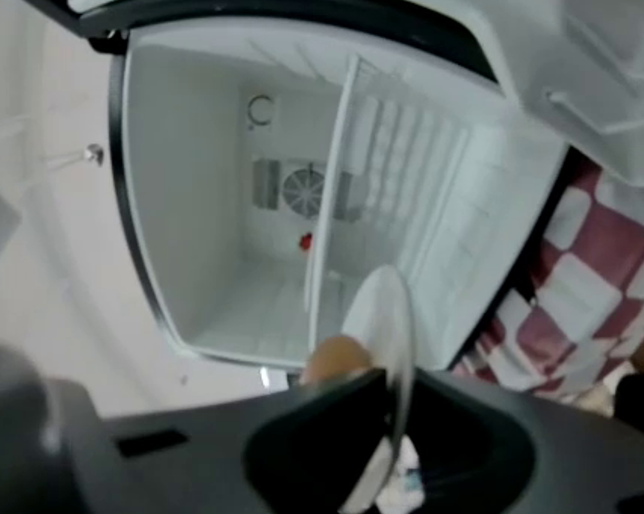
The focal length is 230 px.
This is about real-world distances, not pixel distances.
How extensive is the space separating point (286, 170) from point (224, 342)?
0.286 meters

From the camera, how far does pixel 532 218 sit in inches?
6.60

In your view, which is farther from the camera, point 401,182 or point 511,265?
point 401,182

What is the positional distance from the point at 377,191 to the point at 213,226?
27.4 centimetres

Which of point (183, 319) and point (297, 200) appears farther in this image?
point (297, 200)

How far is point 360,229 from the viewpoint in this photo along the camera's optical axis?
0.423m

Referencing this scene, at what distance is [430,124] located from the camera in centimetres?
30.6

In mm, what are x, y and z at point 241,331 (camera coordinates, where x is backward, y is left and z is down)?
(-350, 127, 113)

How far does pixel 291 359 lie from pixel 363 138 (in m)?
0.353

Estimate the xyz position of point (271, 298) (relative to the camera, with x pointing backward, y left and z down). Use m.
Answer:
(-0.413, 0.091, 0.073)

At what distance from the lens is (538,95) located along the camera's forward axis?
57 millimetres

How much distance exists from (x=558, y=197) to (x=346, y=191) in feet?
1.041

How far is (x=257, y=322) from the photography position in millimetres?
367

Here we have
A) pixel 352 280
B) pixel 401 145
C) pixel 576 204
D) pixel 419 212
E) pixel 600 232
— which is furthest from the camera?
pixel 352 280

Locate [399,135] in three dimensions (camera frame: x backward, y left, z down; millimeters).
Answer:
(-326, -116, -199)

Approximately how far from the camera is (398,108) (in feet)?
0.987

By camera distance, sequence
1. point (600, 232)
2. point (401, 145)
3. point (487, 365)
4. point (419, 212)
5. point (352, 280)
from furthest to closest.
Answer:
point (352, 280)
point (419, 212)
point (401, 145)
point (487, 365)
point (600, 232)

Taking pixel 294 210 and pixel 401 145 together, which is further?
pixel 294 210

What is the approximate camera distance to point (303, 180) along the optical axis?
38.0 centimetres

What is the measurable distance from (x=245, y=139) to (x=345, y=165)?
0.172 m

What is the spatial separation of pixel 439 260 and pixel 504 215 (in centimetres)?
16.3

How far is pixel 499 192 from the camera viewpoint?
22.0 cm

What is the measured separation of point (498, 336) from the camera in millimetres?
248
